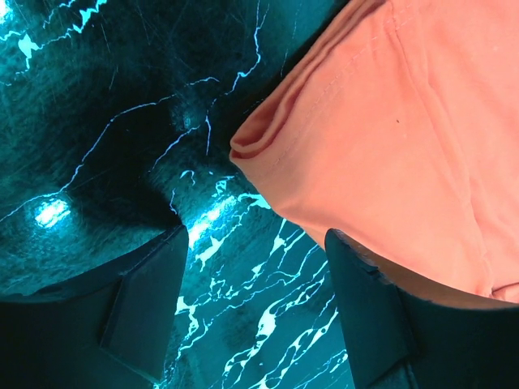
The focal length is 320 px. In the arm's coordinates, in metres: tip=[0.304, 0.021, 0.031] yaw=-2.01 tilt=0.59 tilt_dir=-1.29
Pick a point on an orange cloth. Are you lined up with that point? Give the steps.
Orange cloth: at (384, 142)
Going straight down, the gripper lands at: (238, 216)
Offset right in the image ~ 0.092 m
Offset up in the image ~ 0.030 m
Image right, in the arm's axes = (cos(yaw), sin(yaw)) = (cos(-2.01), sin(-2.01)) = (-0.425, -0.905)
Image up, in the arm's axes = (-sin(yaw), cos(yaw)) = (0.905, -0.425)
Move = offset right * image right + offset up * image up = 0.092 * (-0.425, -0.905) + 0.030 * (0.905, -0.425) = (-0.012, -0.096) m
New position = tip + move = (0.304, 0.021) + (-0.012, -0.096) = (0.292, -0.075) m
Distance to move = sqrt((-0.012)**2 + (-0.096)**2) = 0.097 m
Lined up (within 0.02 m)? 0.097 >= 0.02, so no
